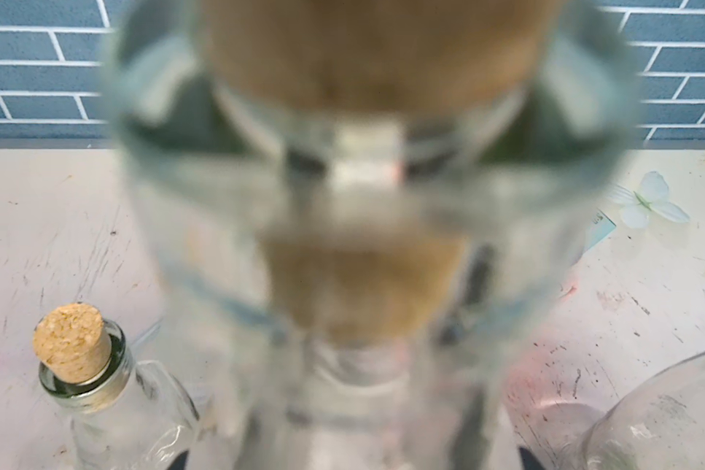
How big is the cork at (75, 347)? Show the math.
Real size ≈ 2.7 cm
Edge pixels: (56, 309), (91, 379)
Apparent size = √((91 - 56)² + (379 - 309)²) = 78 px
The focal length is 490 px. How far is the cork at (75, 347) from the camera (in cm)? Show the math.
Depth = focal length × real size / apparent size = 490 × 2.7 / 78 = 17.0 cm
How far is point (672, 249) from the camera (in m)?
0.57
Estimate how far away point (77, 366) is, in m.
0.18
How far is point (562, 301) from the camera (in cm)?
51.1
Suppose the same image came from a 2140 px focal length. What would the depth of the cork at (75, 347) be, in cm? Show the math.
Depth = focal length × real size / apparent size = 2140 × 2.7 / 78 = 74.1 cm
